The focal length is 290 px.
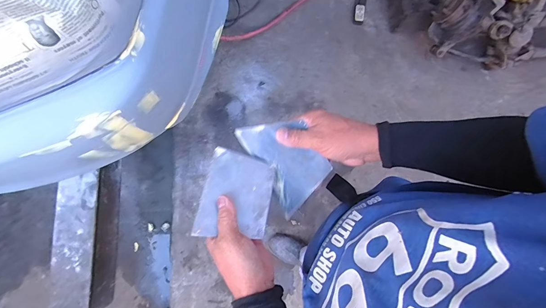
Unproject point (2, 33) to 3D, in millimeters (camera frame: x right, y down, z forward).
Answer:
(-270, -120, 300)

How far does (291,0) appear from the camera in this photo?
4.936 feet

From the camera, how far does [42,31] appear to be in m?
0.305

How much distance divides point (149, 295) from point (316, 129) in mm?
1373

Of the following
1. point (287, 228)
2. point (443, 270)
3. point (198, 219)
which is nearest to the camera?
point (443, 270)

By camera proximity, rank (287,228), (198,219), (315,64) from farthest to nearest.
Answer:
(315,64)
(287,228)
(198,219)

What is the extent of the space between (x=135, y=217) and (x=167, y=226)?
153 millimetres

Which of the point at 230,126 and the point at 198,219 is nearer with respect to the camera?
the point at 198,219

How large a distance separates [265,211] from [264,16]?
1.373 metres

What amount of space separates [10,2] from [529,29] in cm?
161.7

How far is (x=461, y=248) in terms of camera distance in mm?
197

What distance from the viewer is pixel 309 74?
143.5cm

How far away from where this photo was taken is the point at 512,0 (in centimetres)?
110.2

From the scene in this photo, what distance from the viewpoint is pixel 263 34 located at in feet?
4.825

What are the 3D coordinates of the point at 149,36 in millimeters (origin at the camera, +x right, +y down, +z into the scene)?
(-182, -174, 438)

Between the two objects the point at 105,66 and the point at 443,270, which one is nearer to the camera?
the point at 443,270

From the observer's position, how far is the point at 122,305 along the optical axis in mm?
1375

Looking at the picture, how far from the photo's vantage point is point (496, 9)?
106.3 centimetres

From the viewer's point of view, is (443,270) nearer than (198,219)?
Yes

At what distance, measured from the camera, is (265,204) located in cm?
39.2

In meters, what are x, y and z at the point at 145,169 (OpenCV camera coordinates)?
(-0.645, 0.076, 1.510)

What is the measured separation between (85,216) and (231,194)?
30.81 inches

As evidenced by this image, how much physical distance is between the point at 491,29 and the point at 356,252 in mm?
1238
